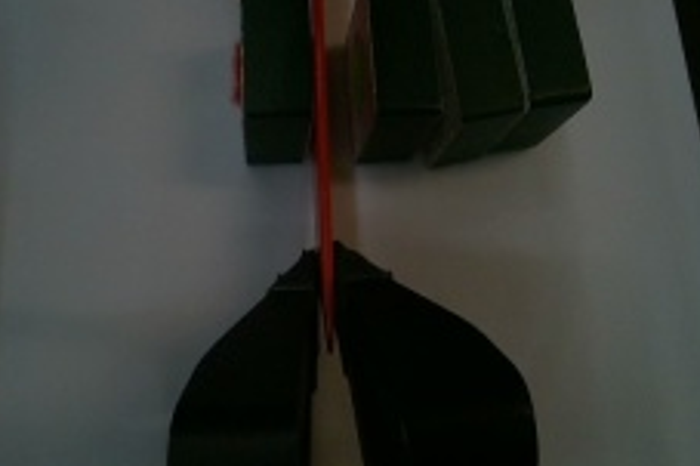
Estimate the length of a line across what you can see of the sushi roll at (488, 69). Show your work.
Real size ~ 2.3 cm
Edges: (442, 68), (522, 71)
Size in the image = sqrt((522 - 442)**2 + (71 - 68)**2) = 80 px
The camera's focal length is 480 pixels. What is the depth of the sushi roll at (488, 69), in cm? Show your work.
Distance from the camera = focal length * real size / size in the image = 480 * 2.3 / 80 = 13.8 cm
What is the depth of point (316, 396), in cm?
14.7
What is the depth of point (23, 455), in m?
0.139
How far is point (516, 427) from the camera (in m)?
0.071
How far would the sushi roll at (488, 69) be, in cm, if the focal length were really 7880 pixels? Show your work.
Distance from the camera = focal length * real size / size in the image = 7880 * 2.3 / 80 = 226.6 cm
